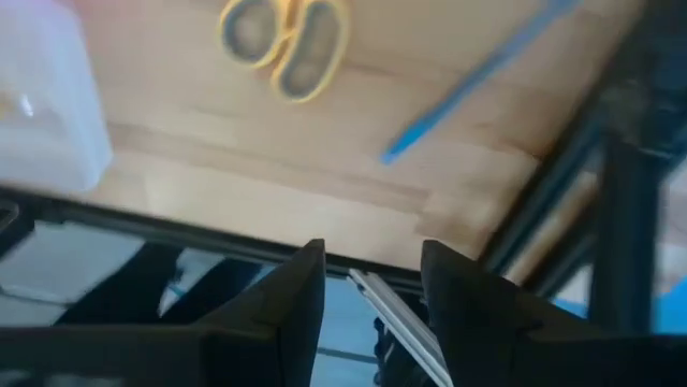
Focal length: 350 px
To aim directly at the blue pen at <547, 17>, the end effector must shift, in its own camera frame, up.
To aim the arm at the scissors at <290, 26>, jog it 41 millimeters to the left and 76 millimeters up.
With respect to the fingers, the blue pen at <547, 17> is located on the right.
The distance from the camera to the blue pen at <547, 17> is 188 millimeters.
